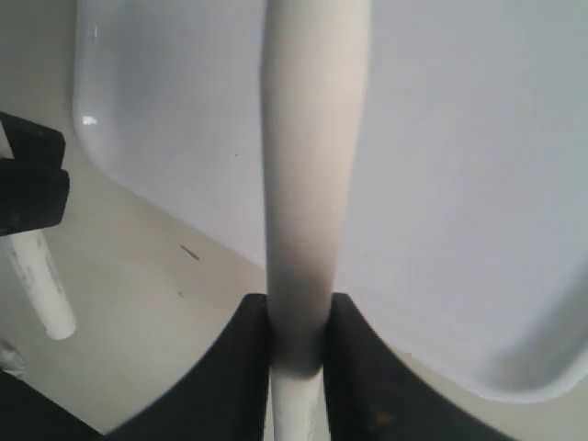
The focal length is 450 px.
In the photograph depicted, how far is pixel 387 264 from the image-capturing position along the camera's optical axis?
7.89 inches

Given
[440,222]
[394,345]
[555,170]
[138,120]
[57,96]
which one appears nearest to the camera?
[555,170]

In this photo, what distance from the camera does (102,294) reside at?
1.013 feet

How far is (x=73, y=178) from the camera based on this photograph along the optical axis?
0.28 m

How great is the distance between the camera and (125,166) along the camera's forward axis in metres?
0.25

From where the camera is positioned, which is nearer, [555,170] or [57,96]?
[555,170]

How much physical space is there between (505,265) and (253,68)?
130 mm

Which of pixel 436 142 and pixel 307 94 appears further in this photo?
pixel 436 142

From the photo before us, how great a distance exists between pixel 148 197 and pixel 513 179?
0.18m

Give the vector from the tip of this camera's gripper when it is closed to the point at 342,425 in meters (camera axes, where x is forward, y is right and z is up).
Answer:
(-0.034, 0.008, -0.008)

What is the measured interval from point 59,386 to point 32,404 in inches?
1.82

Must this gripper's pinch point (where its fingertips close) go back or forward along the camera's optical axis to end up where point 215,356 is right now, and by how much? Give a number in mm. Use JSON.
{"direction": "back", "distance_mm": 35}

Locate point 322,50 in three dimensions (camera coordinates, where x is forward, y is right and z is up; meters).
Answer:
(0.076, 0.005, 0.025)

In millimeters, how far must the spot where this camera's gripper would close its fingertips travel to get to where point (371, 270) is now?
92

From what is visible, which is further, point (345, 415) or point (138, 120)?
point (138, 120)

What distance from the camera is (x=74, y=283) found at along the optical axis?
318 mm

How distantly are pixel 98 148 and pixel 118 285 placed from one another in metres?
0.10

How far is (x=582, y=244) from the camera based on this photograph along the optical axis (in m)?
0.16

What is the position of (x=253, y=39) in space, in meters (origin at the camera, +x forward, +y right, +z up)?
(0.189, -0.017, 0.068)

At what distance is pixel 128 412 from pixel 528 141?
337mm

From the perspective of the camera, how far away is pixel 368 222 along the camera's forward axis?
19.7 cm

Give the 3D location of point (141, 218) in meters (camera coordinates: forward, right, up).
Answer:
(0.264, -0.088, -0.009)

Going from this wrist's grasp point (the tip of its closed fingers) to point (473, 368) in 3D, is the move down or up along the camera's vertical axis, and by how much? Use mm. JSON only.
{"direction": "down", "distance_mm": 38}

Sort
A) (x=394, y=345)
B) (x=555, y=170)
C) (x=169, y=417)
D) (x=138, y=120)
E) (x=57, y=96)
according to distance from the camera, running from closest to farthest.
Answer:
(x=169, y=417) < (x=555, y=170) < (x=394, y=345) < (x=138, y=120) < (x=57, y=96)

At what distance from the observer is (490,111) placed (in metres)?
0.16

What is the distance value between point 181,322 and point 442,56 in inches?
8.43

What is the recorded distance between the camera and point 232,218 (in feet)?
0.75
